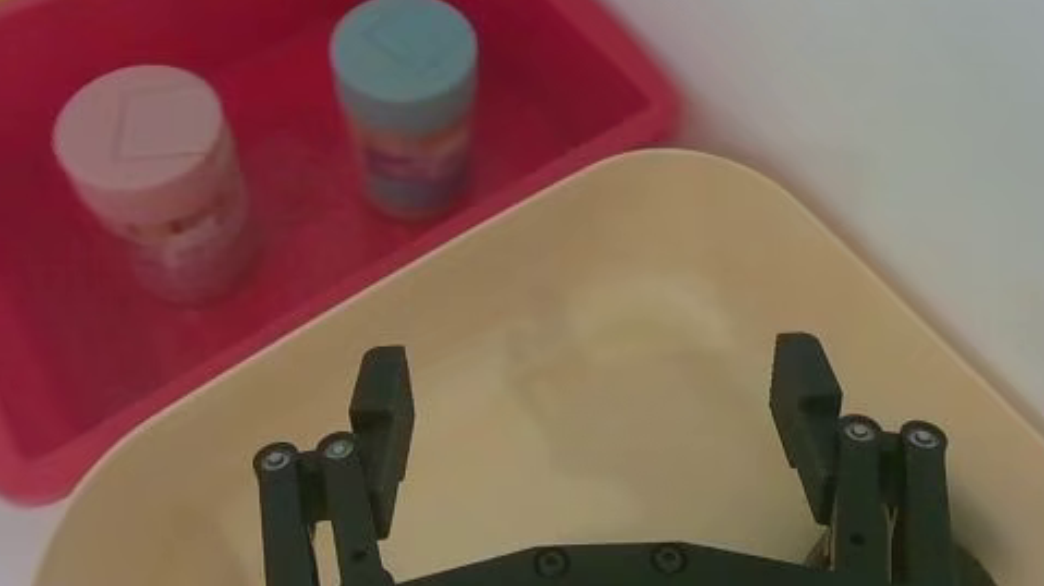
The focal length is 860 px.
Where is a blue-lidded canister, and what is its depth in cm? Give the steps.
Position in the image: (406, 44)
Edges: (343, 106), (471, 106)
Apparent size = 471 - 343 = 128 px
True size ≈ 4.3 cm
Depth = focal length · true size / apparent size = 860 · 4.3 / 128 = 28.9 cm
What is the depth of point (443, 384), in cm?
30.8
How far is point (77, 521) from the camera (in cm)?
20.8
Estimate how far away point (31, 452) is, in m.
0.224
